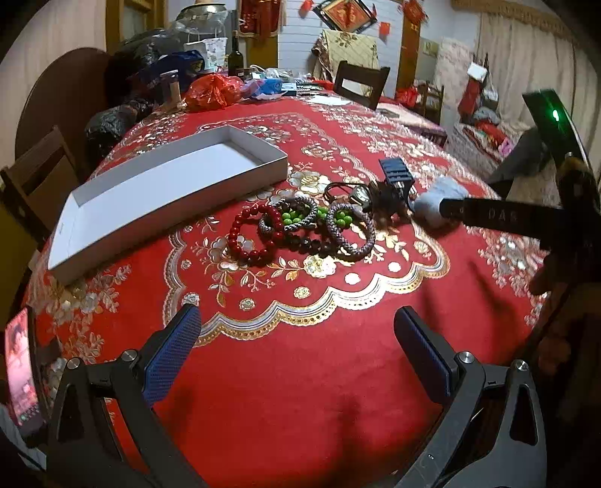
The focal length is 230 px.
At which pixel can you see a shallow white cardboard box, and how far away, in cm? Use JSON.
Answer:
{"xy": [169, 188], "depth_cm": 29.4}

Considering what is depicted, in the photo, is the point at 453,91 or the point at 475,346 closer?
the point at 475,346

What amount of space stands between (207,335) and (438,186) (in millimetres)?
302

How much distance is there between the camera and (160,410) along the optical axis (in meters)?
0.110

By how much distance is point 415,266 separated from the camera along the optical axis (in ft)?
0.675

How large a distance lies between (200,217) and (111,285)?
129 millimetres

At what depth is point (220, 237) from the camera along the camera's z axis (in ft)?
0.746

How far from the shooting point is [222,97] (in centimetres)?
64.8

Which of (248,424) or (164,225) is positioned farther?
(164,225)

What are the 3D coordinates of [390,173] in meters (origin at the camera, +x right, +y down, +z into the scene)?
(0.106, -0.082, 0.240)

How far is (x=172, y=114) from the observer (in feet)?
2.180

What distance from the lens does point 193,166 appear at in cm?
33.8

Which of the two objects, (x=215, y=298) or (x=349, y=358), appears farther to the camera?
(x=215, y=298)

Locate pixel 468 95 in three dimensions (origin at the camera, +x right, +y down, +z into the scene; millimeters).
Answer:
(2431, -2127, 2080)

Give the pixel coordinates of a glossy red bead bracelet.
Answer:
(250, 235)

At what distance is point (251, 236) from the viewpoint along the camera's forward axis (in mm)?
229

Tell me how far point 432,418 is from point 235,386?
143 mm

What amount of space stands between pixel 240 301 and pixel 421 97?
11.989 feet

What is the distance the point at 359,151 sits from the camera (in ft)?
1.279
